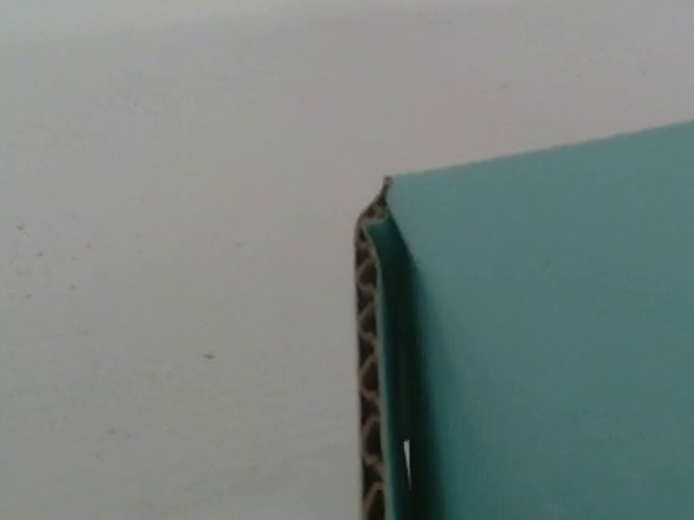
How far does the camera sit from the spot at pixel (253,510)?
18.2 centimetres or so.
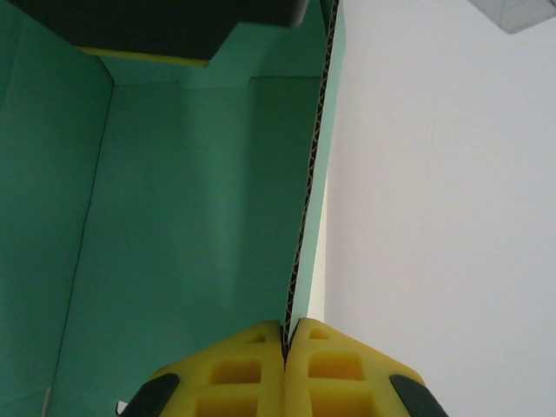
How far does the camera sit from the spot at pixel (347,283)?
47.7 centimetres or so.
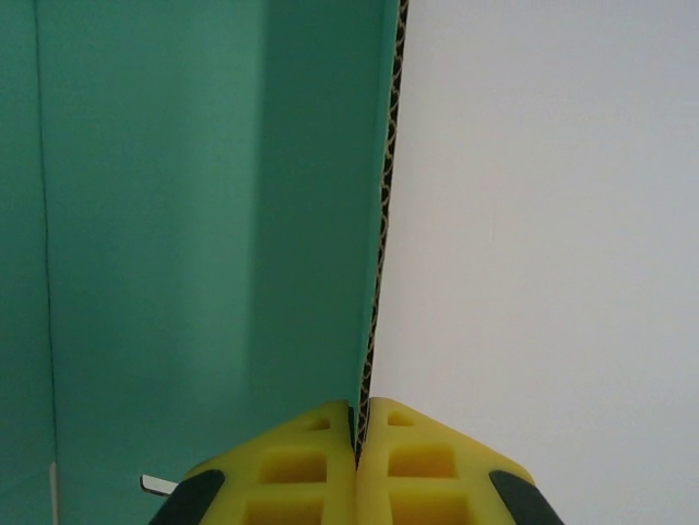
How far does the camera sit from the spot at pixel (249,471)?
6.5 centimetres or so.
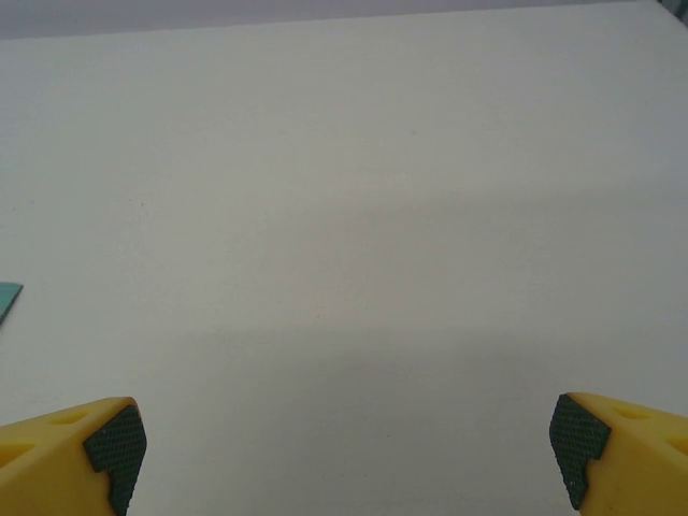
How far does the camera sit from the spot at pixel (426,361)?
16.7 centimetres or so.
